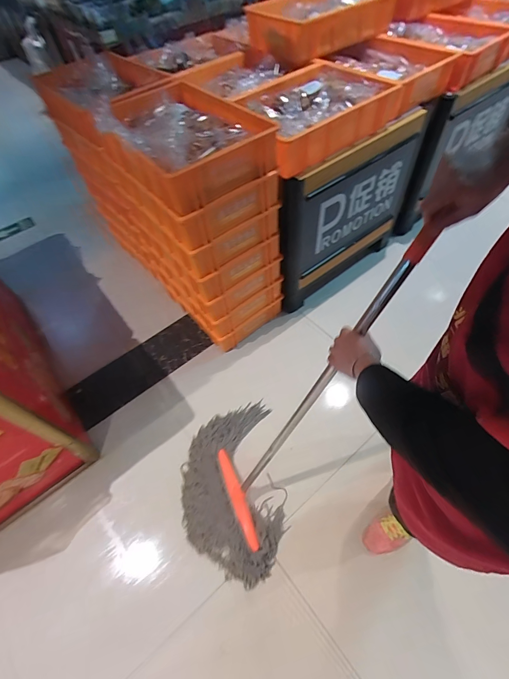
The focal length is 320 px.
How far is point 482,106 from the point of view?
4.678 feet

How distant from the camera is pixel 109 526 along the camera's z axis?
3.863 feet

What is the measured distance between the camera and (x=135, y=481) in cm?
126.4

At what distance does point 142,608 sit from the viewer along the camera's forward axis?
103.0cm

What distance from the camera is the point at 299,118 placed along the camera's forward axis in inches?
44.72

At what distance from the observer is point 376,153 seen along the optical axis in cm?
122.7

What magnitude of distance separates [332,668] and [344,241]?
1530mm

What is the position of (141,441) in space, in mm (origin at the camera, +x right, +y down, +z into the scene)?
(-486, 438, 1382)

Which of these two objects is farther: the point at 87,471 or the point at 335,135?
the point at 87,471

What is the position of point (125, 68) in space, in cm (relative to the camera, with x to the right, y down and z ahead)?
(-55.4, -116.8, 138.5)

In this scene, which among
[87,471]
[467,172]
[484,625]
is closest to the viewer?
[467,172]

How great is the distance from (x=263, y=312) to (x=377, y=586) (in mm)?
1104

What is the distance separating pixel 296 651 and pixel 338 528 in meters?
0.358

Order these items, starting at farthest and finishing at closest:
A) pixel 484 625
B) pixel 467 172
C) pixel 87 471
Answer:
pixel 87 471 → pixel 484 625 → pixel 467 172

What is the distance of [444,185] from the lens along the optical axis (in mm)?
419

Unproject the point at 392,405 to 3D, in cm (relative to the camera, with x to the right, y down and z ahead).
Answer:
(19.5, 9.3, 45.3)

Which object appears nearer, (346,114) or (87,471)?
(346,114)

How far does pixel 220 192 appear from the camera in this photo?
0.960 m

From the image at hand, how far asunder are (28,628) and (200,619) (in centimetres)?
57.0

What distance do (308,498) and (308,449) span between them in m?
0.178

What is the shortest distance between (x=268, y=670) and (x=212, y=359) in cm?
107.9

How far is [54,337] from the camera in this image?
5.756 feet

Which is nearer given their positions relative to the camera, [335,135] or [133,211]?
[335,135]
